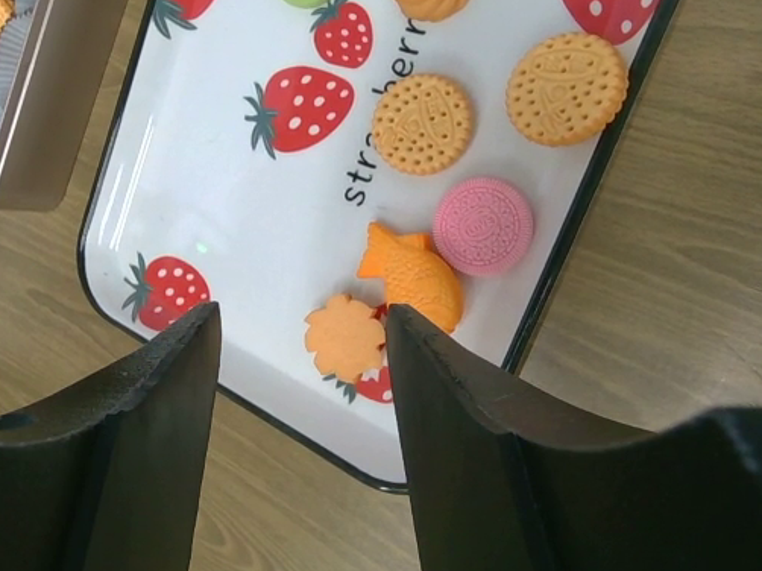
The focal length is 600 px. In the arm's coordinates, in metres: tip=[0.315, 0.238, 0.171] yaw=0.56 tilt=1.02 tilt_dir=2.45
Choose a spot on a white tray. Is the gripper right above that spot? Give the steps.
White tray: at (220, 181)
Going straight down, the gripper lands at: (437, 295)
Error right in the image ≈ -0.128 m
Error up in the image ≈ 0.064 m
Image right, in the arm's axes = (cos(yaw), sin(yaw)) = (cos(0.56), sin(0.56)) = (0.847, 0.531)
Image up, in the arm's axes = (-sin(yaw), cos(yaw)) = (-0.531, 0.847)
Move = error right × image right + error up × image up = -0.128 × (0.847, 0.531) + 0.064 × (-0.531, 0.847) = (-0.142, -0.014) m
New position = tip + move = (0.315, 0.238) + (-0.142, -0.014) = (0.173, 0.224) m
Length of the move = √((-0.142)² + (-0.014)²) = 0.143 m
Lined up (within 0.02 m)? 0.143 ≥ 0.02, so no
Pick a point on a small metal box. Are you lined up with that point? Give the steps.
Small metal box: at (69, 75)
Going straight down, the gripper lands at: (437, 295)
Error right in the image ≈ -0.223 m
Error up in the image ≈ 0.134 m
Image right, in the arm's axes = (cos(yaw), sin(yaw)) = (cos(0.56), sin(0.56)) = (0.847, 0.531)
Image up, in the arm's axes = (-sin(yaw), cos(yaw)) = (-0.531, 0.847)
Move = error right × image right + error up × image up = -0.223 × (0.847, 0.531) + 0.134 × (-0.531, 0.847) = (-0.260, -0.005) m
New position = tip + move = (0.315, 0.238) + (-0.260, -0.005) = (0.055, 0.233) m
Length of the move = √((-0.260)² + (-0.005)²) = 0.260 m
Lined up (within 0.02 m)? 0.260 ≥ 0.02, so no
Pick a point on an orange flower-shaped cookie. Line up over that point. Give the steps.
Orange flower-shaped cookie: at (346, 337)
Going straight down, the gripper lands at: (437, 295)
Error right in the image ≈ -0.046 m
Error up in the image ≈ -0.021 m
Image right, in the arm's axes = (cos(yaw), sin(yaw)) = (cos(0.56), sin(0.56)) = (0.847, 0.531)
Image up, in the arm's axes = (-sin(yaw), cos(yaw)) = (-0.531, 0.847)
Move = error right × image right + error up × image up = -0.046 × (0.847, 0.531) + (-0.021) × (-0.531, 0.847) = (-0.028, -0.042) m
New position = tip + move = (0.315, 0.238) + (-0.028, -0.042) = (0.287, 0.196) m
Length of the move = √((-0.028)² + (-0.042)²) = 0.050 m
Lined up to begin with (within 0.02 m)? 0.050 ≥ 0.02, so no
